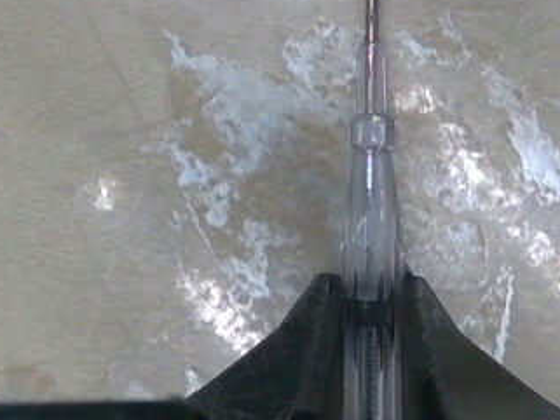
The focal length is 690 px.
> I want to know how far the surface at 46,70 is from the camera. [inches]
Approximately 6.2in
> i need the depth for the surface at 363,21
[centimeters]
Approximately 14.7cm
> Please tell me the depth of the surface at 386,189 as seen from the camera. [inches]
Approximately 5.8in
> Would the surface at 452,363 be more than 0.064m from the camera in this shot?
Yes
